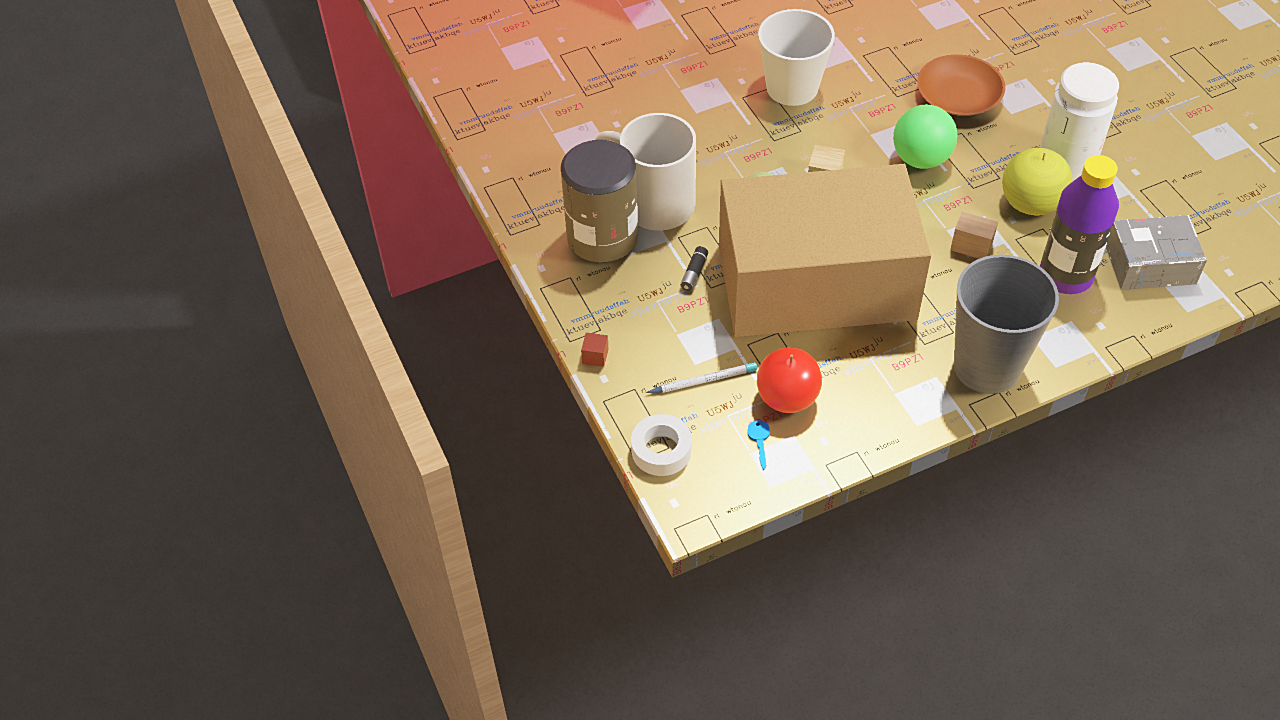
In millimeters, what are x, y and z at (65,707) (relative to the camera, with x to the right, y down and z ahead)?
(-832, 503, 2160)

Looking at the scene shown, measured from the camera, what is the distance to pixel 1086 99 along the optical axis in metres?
1.48

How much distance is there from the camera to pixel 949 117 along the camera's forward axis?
61.44 inches

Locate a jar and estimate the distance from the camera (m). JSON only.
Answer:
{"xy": [1080, 114], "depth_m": 1.496}

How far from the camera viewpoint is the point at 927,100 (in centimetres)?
163.4

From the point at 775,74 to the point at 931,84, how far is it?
0.18 metres

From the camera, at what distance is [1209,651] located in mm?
2175

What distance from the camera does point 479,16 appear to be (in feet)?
5.77

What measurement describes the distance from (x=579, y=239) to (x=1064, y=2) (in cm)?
68.1

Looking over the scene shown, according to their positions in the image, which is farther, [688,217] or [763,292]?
[688,217]

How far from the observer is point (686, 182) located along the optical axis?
1512 millimetres

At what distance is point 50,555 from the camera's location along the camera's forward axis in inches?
91.02

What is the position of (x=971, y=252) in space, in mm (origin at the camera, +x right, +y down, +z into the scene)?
(337, -109, 1518)

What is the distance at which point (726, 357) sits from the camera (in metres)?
1.45

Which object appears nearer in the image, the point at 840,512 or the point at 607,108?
the point at 607,108

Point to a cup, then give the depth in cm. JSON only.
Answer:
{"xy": [1002, 305], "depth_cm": 141.6}

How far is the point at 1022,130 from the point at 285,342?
1397 mm

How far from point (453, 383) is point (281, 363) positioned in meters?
0.30

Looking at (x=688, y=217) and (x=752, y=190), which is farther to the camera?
(x=688, y=217)
